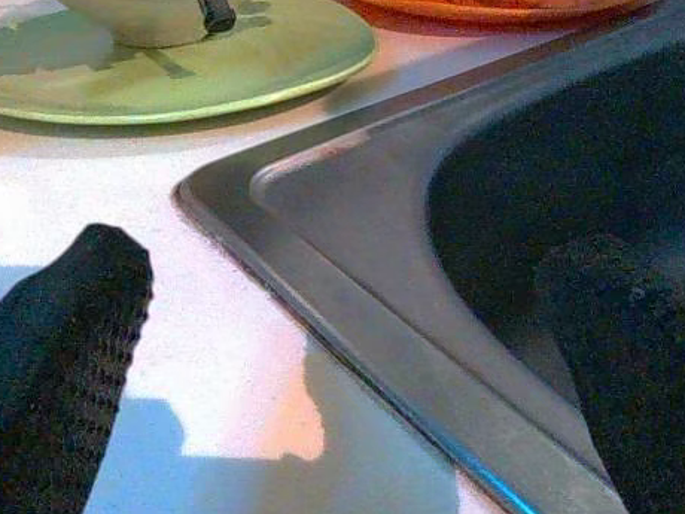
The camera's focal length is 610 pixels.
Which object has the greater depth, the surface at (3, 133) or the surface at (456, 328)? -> surface at (3, 133)
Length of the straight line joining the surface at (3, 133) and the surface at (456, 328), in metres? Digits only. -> 0.224
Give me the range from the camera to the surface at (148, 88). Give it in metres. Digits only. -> 0.279
